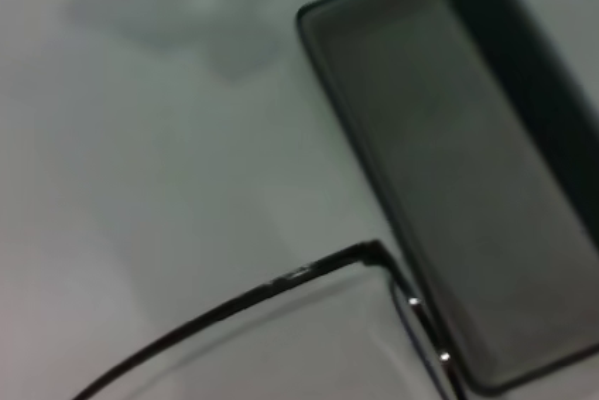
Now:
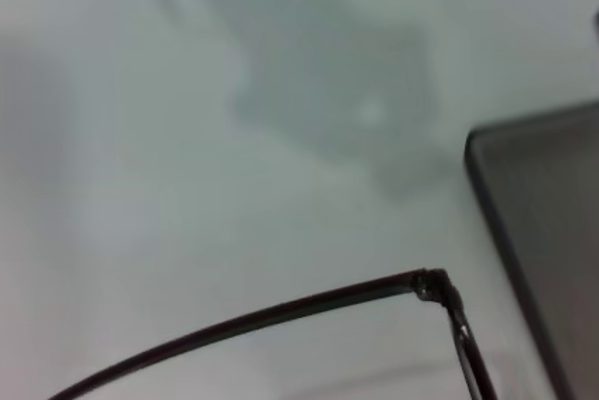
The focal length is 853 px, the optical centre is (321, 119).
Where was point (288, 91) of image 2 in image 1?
[130, 35]
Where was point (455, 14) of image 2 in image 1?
out of view
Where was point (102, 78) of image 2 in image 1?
out of view
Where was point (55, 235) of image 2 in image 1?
out of view
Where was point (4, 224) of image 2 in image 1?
out of view
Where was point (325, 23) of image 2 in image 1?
out of view
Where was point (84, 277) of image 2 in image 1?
out of view
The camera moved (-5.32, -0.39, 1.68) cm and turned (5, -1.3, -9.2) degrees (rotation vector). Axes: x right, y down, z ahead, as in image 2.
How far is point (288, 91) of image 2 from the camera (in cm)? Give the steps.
In image 1: (130, 35)
Lens distortion: small
Without the rotation = (130, 35) rotated by (-5, 1.3, 9.2) degrees = (161, 82)
Parallax in x = 161 − 288 = -127 px
Pixels from centre = 161 − 321 = -160 px
Depth = (focal length × move right − pixels from centre × move ahead) ÷ parallax = (853 × (-5.32) − (-160) × 1.68) ÷ (-127) = (-4537.96 − (-268.8)) ÷ (-127) = -4269.16 ÷ (-127) = 33.6 cm
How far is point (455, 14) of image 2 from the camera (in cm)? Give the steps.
In image 1: out of view, so can't triangulate
Depth by eye ≈ 35.0 cm
